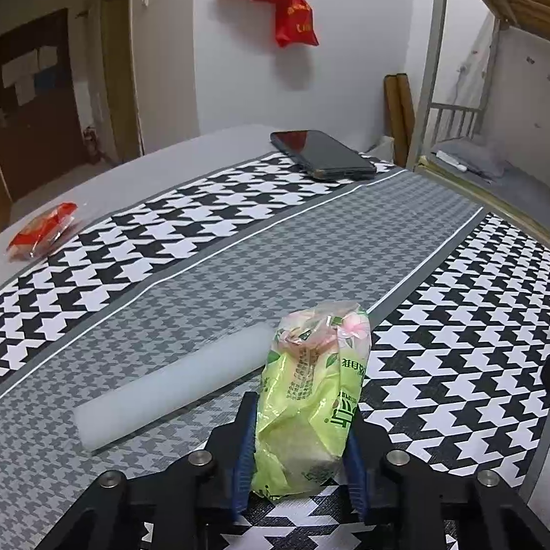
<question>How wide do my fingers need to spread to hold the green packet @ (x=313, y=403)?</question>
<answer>37 millimetres</answer>
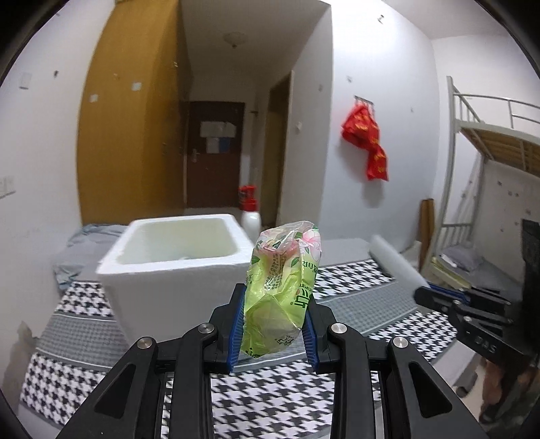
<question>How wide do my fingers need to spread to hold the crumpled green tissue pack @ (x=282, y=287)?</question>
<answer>35 millimetres</answer>
